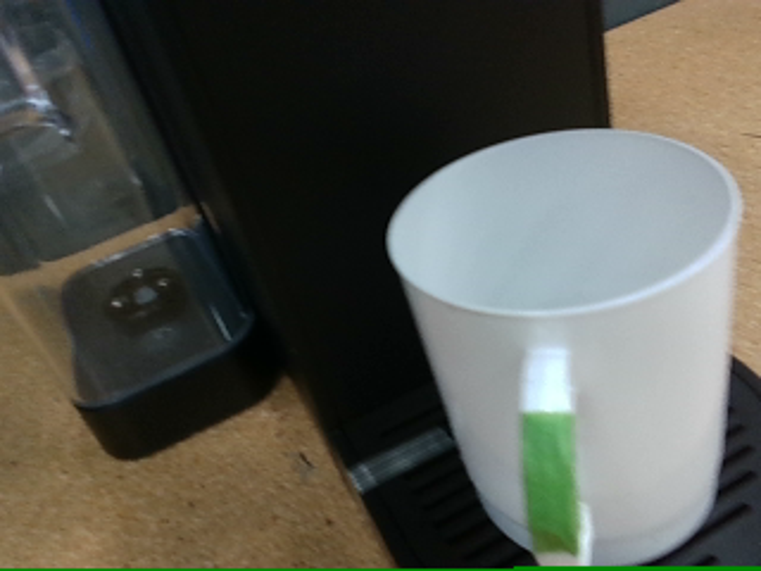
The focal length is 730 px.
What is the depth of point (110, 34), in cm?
21.3
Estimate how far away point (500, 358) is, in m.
0.140
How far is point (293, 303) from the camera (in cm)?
20.7
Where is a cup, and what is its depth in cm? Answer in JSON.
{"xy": [564, 260], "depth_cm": 19.8}
